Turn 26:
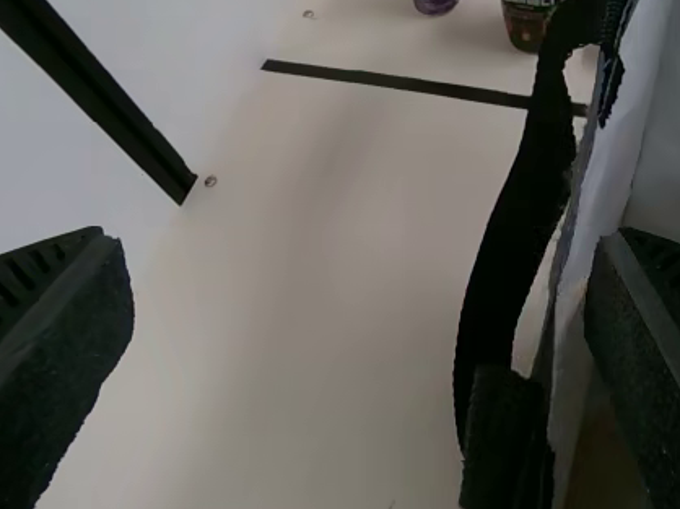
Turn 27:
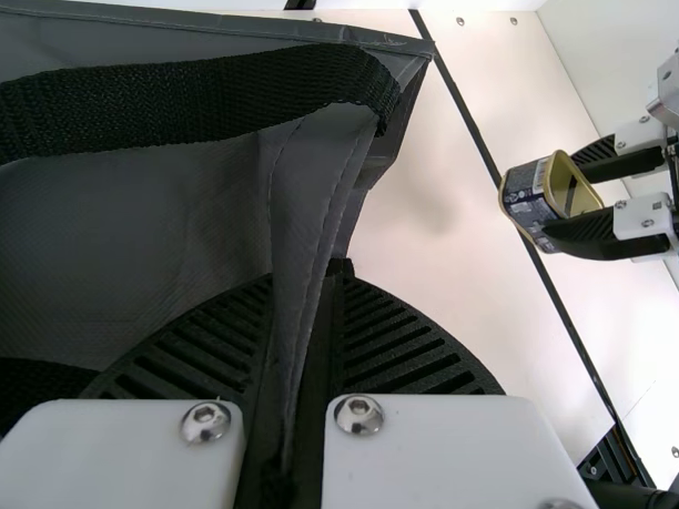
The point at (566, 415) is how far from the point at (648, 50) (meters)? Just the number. 0.54
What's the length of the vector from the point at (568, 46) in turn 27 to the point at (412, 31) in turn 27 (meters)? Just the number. 0.33
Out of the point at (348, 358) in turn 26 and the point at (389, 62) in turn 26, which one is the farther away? point at (389, 62) in turn 26
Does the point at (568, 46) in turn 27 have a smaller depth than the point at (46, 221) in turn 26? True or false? false
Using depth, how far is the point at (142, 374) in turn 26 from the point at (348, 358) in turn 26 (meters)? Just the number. 0.20
